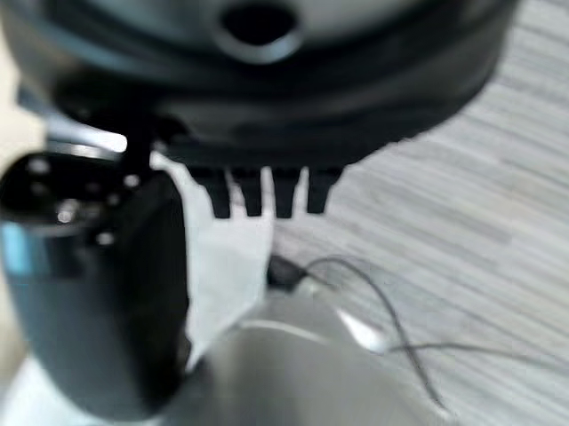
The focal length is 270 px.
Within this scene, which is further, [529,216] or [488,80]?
[529,216]

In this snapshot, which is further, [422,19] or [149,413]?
[149,413]

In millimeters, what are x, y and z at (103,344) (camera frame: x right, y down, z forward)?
(-44, 30, 65)

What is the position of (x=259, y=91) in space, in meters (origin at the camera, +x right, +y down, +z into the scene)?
(-0.004, -0.023, 0.048)

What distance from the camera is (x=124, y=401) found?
0.076 metres

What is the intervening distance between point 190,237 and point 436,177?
49.2 cm

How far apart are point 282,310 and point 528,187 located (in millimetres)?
606

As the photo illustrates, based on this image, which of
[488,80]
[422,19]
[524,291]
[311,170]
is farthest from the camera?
[524,291]

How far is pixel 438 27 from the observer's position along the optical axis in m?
0.045

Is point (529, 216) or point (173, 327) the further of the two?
point (529, 216)

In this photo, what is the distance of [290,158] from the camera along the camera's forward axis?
0.074 m

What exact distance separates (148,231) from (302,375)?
0.245 ft

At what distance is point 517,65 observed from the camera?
0.523m

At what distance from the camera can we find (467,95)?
6.0cm

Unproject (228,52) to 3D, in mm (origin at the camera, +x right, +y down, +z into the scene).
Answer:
(-9, -28, 44)

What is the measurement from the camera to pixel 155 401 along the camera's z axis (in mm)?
81

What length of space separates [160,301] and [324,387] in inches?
2.60

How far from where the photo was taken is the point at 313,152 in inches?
2.86

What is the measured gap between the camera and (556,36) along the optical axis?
20.09 inches

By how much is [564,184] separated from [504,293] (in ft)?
0.762

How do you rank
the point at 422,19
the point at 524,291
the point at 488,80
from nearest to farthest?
the point at 422,19 < the point at 488,80 < the point at 524,291

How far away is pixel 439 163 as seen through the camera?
551mm

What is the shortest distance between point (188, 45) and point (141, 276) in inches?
1.87
